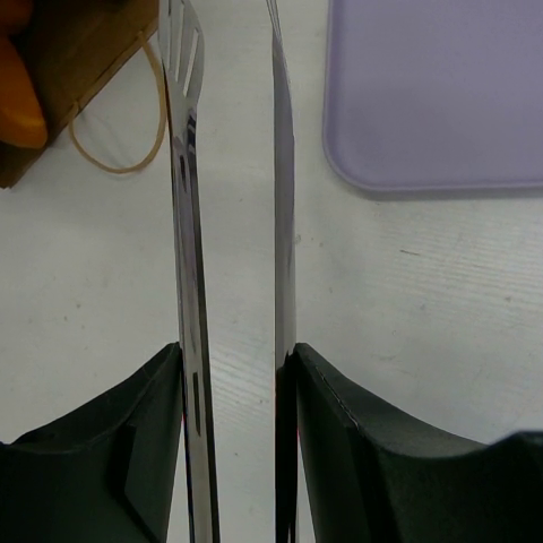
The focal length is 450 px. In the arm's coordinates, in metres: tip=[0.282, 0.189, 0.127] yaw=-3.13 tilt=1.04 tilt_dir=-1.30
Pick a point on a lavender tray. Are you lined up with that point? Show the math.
Lavender tray: pixel (453, 93)
Where the gripper would land if lowered vertically: (323, 329)
Gap right in the picture: about 0.073 m
Gap up in the picture: about 0.125 m
Picture right, in the arm's axes = (cos(yaw), sin(yaw)) = (cos(-3.13), sin(-3.13)) = (-1.000, -0.012)
Picture up, in the arm's axes = (-sin(yaw), cos(yaw)) = (0.012, -1.000)
Move = gap right * picture right + gap up * picture up = 0.073 * (-1.000, -0.012) + 0.125 * (0.012, -1.000) = (-0.071, -0.126) m
Target = tip + move = (0.282, 0.189) + (-0.071, -0.126) = (0.211, 0.063) m
Distance to move = sqrt((-0.071)^2 + (-0.126)^2) = 0.145 m
Lined up (within 0.02 m)? 0.145 >= 0.02, so no
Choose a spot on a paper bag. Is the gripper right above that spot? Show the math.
Paper bag: pixel (78, 42)
Where the gripper would land if lowered vertically: (323, 329)
Gap right in the picture: about -0.183 m
Gap up in the picture: about 0.221 m
Picture right, in the arm's axes = (cos(yaw), sin(yaw)) = (cos(-3.13), sin(-3.13)) = (-1.000, -0.012)
Picture up, in the arm's axes = (-sin(yaw), cos(yaw)) = (0.012, -1.000)
Move = gap right * picture right + gap up * picture up = -0.183 * (-1.000, -0.012) + 0.221 * (0.012, -1.000) = (0.186, -0.219) m
Target = tip + move = (0.282, 0.189) + (0.186, -0.219) = (0.468, -0.030) m
Distance to move = sqrt(0.186^2 + (-0.219)^2) = 0.287 m
Lined up (within 0.02 m)? 0.287 >= 0.02, so no
